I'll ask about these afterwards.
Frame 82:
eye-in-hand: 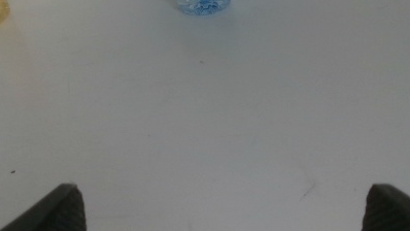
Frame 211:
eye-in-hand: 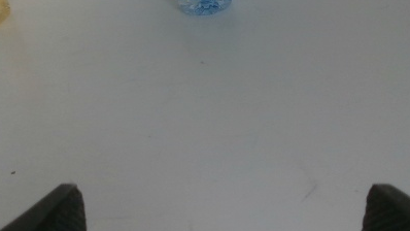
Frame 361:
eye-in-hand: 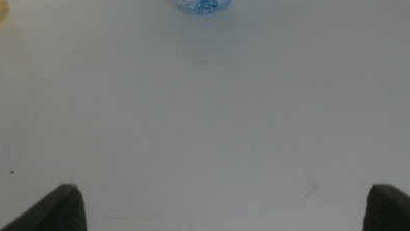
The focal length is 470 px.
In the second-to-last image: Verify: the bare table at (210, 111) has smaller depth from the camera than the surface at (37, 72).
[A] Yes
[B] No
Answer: A
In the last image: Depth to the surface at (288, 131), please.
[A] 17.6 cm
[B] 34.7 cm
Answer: B
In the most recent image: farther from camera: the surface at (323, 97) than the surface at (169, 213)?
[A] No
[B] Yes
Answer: B
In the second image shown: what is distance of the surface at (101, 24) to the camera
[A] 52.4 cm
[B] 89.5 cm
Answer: A
